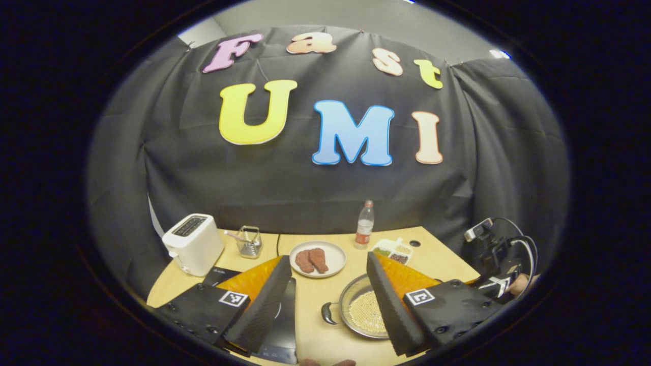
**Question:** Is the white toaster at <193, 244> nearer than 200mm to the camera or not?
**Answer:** No.

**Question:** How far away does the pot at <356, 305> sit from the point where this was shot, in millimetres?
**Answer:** 310mm.

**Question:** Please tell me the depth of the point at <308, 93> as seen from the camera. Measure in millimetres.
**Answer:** 586mm.

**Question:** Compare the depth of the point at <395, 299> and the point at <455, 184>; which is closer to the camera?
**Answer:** The point at <395, 299>.

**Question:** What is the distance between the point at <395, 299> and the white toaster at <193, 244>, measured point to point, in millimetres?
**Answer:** 544mm.

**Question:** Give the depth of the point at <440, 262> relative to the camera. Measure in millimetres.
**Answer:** 458mm.

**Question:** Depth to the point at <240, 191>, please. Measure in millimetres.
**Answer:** 658mm.

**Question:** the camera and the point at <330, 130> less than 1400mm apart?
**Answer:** Yes.

